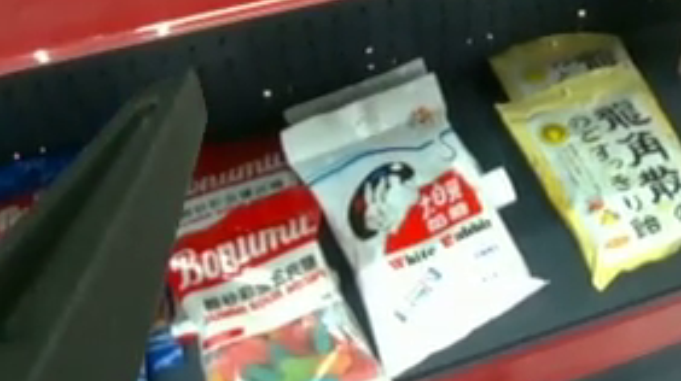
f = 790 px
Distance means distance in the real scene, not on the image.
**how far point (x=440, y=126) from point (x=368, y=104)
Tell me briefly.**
Around 6.3 centimeters, point to point.

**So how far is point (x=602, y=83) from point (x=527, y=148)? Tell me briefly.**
10.6 centimeters

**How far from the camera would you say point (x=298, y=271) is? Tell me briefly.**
I'd estimate 59.5 centimeters.

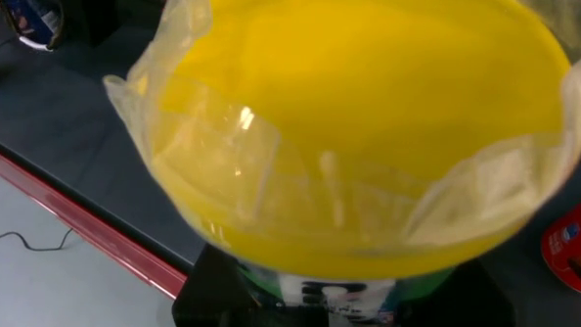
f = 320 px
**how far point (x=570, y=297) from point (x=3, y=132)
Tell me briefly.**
Around 63.2 centimeters, point to point.

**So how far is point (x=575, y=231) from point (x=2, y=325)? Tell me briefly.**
166.9 centimeters

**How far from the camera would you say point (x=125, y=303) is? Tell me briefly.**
I'd estimate 116.3 centimeters.

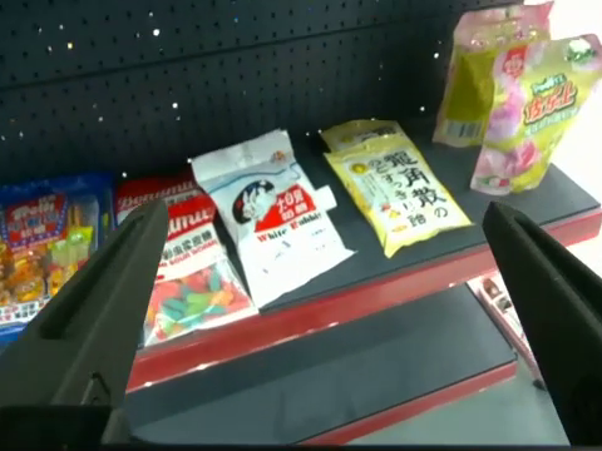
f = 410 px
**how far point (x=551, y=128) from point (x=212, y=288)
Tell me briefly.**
Around 48.3 centimeters, point to point.

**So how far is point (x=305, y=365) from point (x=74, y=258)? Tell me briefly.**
49.0 centimeters

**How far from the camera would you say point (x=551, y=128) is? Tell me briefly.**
I'd estimate 54.7 centimeters.

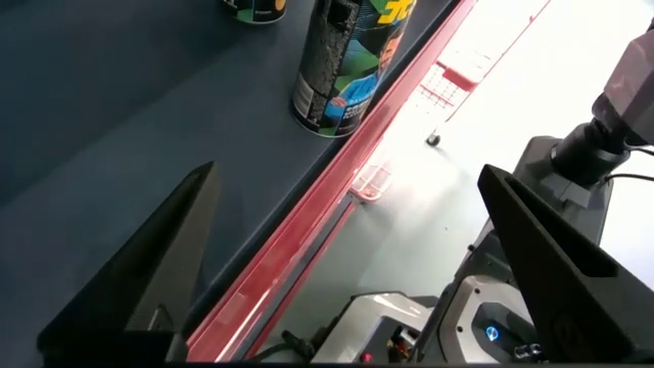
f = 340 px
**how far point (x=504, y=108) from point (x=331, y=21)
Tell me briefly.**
Around 181.1 centimeters, point to point.

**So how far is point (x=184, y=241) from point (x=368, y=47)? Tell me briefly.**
18.9 centimeters

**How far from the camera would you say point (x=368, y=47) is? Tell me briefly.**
I'd estimate 22.9 centimeters.

